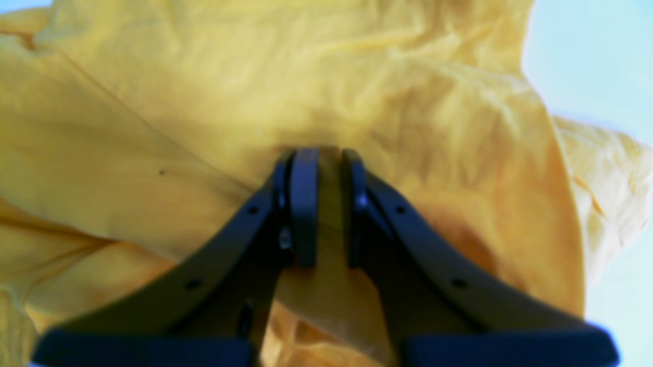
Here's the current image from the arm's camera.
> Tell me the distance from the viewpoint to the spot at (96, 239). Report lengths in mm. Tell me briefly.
Along the camera's viewing axis, the spot at (96, 239) is 113 millimetres out.
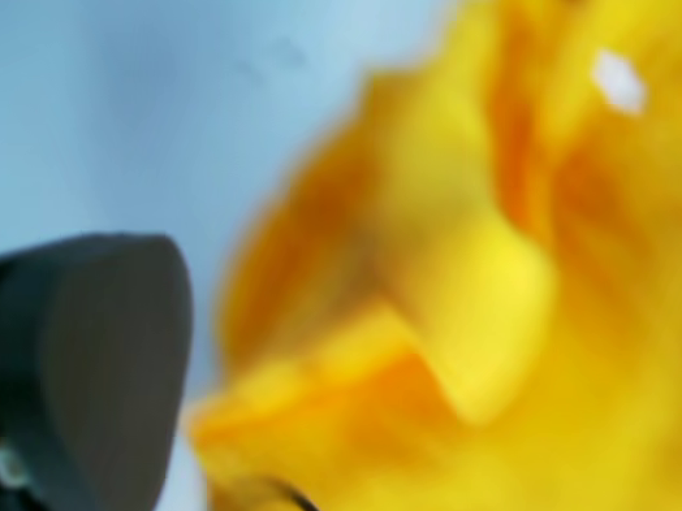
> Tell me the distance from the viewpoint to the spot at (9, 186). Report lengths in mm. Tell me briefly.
Along the camera's viewing axis, the spot at (9, 186) is 311 millimetres out.
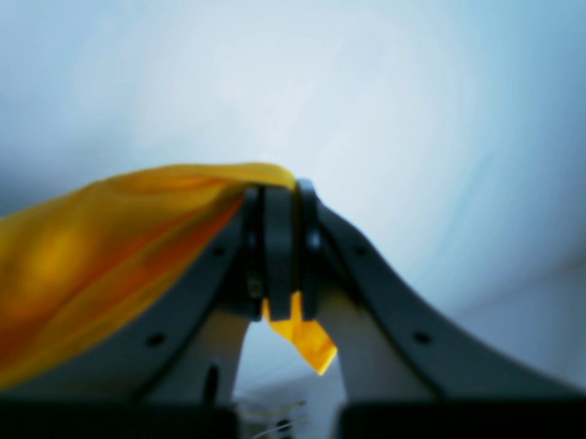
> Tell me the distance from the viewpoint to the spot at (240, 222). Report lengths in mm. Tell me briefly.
Along the camera's viewing axis, the spot at (240, 222) is 98 millimetres out.
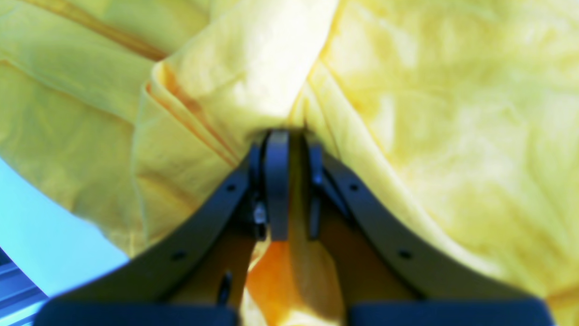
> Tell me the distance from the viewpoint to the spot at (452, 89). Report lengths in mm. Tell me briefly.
Along the camera's viewing axis, the spot at (452, 89) is 103 millimetres out.
